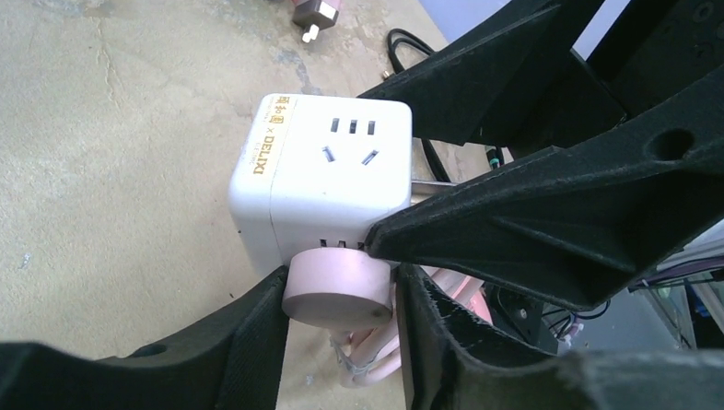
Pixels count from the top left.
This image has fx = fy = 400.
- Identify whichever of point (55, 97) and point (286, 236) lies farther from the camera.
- Point (55, 97)
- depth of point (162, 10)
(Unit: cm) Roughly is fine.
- Approximately 27 centimetres
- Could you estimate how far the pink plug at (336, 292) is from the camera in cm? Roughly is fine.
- Approximately 12 centimetres
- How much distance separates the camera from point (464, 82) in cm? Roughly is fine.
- Approximately 15 centimetres
